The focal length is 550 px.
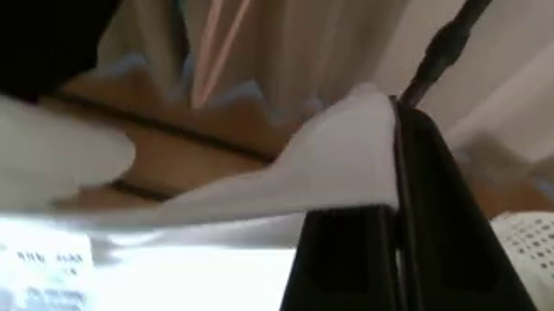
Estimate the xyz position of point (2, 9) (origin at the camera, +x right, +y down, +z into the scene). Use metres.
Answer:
(-0.224, -0.121, 0.483)

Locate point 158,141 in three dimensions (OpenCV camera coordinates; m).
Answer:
(-0.276, -0.032, 1.370)

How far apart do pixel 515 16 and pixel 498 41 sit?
0.074 meters

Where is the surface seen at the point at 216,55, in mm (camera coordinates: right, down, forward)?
(-122, -209, 1184)

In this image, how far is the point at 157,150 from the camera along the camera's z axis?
1.363 meters

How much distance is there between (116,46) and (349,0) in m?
0.632

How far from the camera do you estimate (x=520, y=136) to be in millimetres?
1144

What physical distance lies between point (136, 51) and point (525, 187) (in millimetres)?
1048

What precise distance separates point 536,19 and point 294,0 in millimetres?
377

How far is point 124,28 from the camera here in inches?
51.07

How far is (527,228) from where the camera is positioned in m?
1.090

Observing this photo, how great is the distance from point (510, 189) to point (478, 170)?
10.9cm

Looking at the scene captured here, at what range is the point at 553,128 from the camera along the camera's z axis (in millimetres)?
1036

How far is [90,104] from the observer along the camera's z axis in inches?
54.67

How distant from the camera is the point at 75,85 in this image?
1.404m

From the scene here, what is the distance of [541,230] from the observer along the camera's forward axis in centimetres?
109.4

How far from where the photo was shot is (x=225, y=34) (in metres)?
1.102
